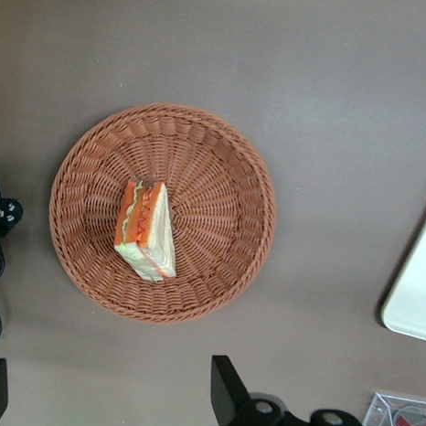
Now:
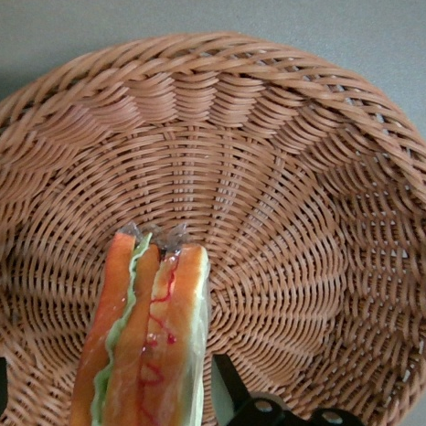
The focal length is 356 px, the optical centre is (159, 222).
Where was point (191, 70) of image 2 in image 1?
[147, 116]
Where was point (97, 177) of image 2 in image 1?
[119, 161]
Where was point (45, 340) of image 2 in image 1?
[101, 240]
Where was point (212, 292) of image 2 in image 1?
[173, 207]
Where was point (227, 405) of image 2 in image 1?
on the gripper
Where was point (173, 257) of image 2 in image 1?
[151, 187]
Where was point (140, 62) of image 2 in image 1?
[129, 115]
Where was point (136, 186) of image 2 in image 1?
[135, 162]
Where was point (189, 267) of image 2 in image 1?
[157, 189]
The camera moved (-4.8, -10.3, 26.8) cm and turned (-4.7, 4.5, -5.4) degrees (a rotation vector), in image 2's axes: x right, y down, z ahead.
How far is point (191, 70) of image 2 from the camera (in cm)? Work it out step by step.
Match in image 1: (147, 116)
Lens distortion: small
Corrected for the turn = (147, 116) rotated by (4.7, -4.5, 5.4) degrees = (130, 81)
Shift in x = 130 - 191 = -61 px
Pixels from centre = 130 - 159 = -29 px
Depth = (focal length * move right - pixels from centre * move ahead) / shift = (356 * (-4.8) - (-29) * 26.8) / (-61) = (-1708.8 - (-777.2)) / (-61) = -931.6 / (-61) = 15.3 cm
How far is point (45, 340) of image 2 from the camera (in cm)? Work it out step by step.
Match in image 1: (101, 240)
Lens distortion: small
Corrected for the turn = (101, 240) rotated by (4.7, -4.5, 5.4) degrees = (72, 204)
Shift in y = 204 - 340 = -136 px
Pixels from centre = 204 - 222 = -18 px
Depth = (focal length * move down - pixels from centre * move ahead) / shift = (356 * (-10.3) - (-18) * 26.8) / (-136) = (-3666.8 - (-482.4)) / (-136) = -3184.4 / (-136) = 23.4 cm
